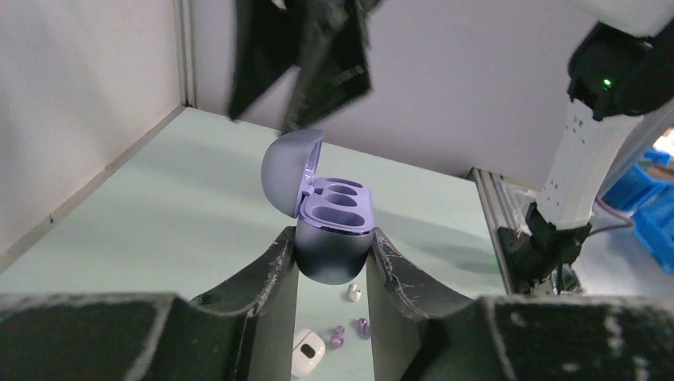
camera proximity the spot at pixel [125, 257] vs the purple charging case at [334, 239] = The purple charging case at [334, 239].
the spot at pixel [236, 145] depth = 28.3 inches.
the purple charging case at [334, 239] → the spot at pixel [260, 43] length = 7.9 inches.
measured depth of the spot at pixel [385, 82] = 29.9 inches.
